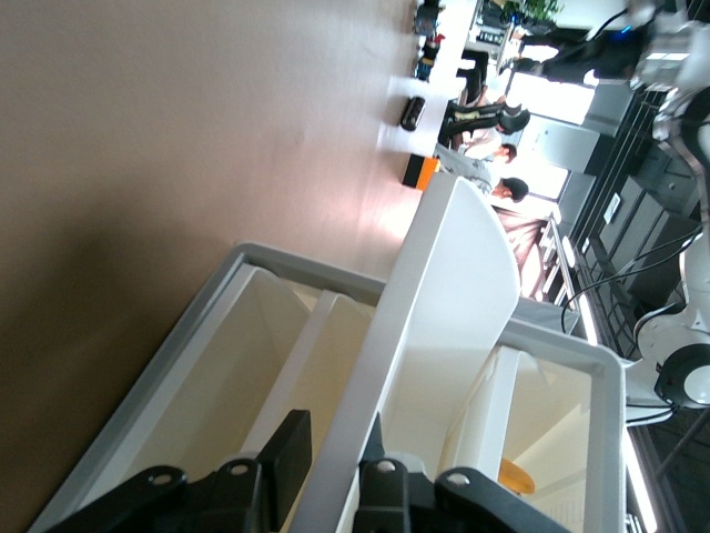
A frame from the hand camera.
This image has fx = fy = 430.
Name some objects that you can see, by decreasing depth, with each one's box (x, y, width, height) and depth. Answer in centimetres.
1. orange object: [416, 158, 23, 33]; 105.3 cm
2. orange object: [498, 459, 38, 35]; 26.4 cm

